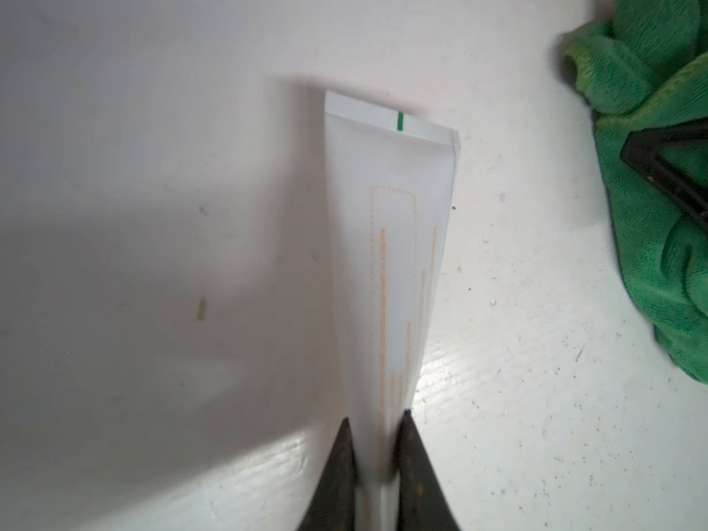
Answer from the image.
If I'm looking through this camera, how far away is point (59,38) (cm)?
9.6 centimetres.
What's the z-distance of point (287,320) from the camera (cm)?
11.6 centimetres.
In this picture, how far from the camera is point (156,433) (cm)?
10.7 centimetres.
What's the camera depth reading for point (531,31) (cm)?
14.1 centimetres.
